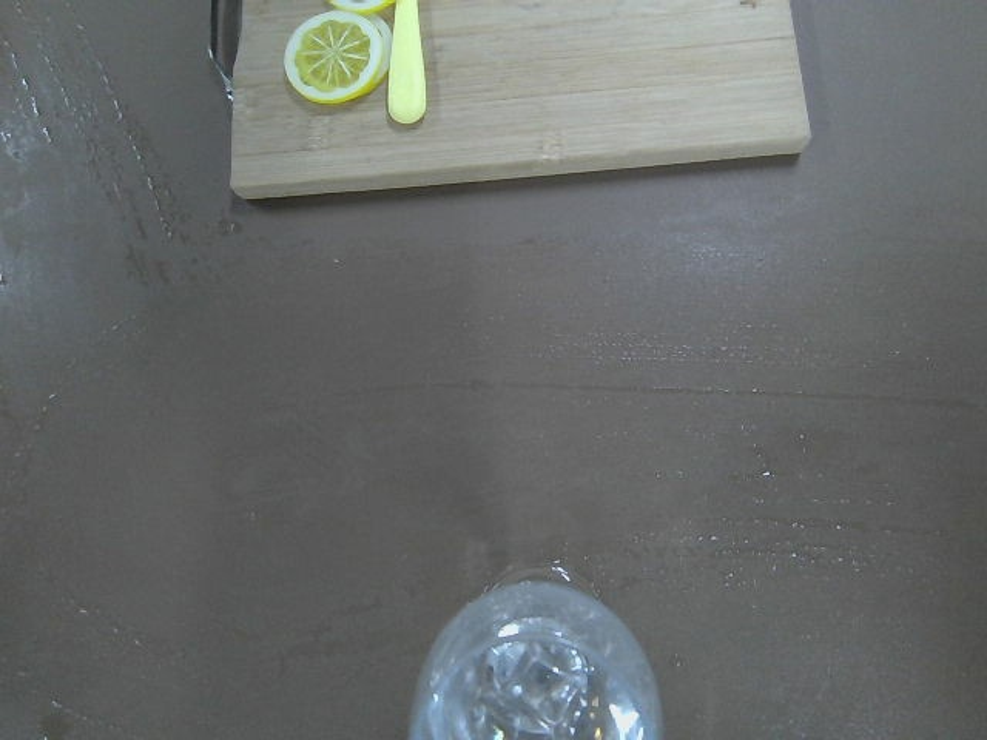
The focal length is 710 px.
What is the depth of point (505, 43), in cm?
41.7
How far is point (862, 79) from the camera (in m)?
0.41
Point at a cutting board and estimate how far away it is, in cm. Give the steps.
Position in the image: (617, 94)
Edges: (235, 98), (802, 98)
Apparent size = 802 - 235 = 567 px
Real size ~ 32.7 cm
Depth = focal length * real size / apparent size = 710 * 32.7 / 567 = 40.9 cm
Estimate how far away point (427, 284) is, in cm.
40.9
